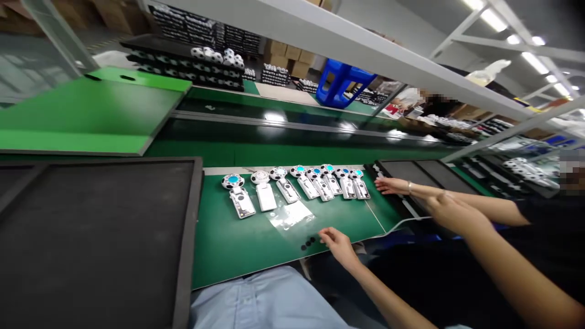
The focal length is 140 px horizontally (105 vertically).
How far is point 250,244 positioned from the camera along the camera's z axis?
373 millimetres

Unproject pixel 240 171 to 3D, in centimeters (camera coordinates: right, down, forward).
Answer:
(-20.3, 4.6, 51.1)

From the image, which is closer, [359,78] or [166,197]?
[166,197]

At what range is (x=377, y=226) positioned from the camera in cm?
51.6

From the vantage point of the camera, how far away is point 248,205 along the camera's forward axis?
0.408 m

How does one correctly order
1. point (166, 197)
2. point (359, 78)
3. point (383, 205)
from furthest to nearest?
point (359, 78) → point (383, 205) → point (166, 197)

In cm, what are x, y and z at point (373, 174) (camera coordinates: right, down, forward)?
(37.9, 8.2, 70.9)

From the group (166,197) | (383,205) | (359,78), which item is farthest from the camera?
(359,78)

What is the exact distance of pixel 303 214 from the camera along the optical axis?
18.38 inches

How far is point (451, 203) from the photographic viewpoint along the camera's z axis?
340mm

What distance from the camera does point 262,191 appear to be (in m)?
0.448

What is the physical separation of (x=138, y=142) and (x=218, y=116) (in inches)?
14.07

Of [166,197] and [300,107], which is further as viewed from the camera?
[300,107]

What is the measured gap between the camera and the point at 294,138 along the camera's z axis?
132.9 cm

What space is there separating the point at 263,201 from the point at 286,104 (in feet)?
3.115

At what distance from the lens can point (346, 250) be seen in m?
0.328

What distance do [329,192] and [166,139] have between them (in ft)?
2.430

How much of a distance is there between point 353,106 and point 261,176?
63.45 inches

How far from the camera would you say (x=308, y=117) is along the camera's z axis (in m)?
1.267

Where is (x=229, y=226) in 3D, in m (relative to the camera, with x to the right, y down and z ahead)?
(-0.183, 0.231, 0.387)

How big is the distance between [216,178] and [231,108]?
39.05 inches

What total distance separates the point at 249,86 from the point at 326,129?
721 millimetres
